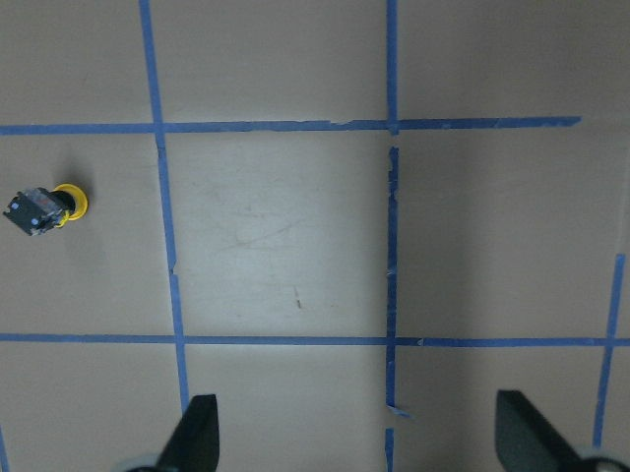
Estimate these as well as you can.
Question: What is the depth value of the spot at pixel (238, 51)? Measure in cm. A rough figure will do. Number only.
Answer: 45

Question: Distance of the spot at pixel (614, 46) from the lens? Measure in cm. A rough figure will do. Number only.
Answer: 44

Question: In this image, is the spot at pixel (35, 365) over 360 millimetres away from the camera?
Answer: yes

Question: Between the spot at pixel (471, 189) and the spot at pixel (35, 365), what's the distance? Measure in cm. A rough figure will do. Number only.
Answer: 54

